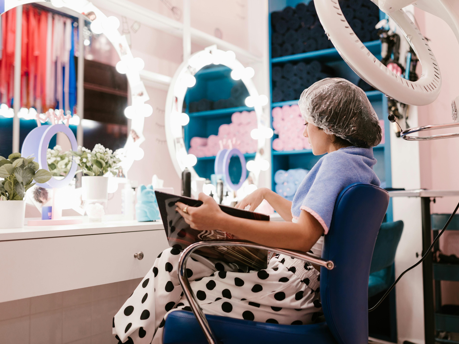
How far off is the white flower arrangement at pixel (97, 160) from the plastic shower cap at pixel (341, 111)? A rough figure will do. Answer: 4 ft
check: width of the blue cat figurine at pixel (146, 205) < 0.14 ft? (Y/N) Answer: N
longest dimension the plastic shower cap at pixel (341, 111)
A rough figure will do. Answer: 1 ft
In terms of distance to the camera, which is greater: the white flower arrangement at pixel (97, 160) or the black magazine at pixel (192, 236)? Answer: The white flower arrangement
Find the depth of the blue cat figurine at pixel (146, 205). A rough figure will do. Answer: 8 ft
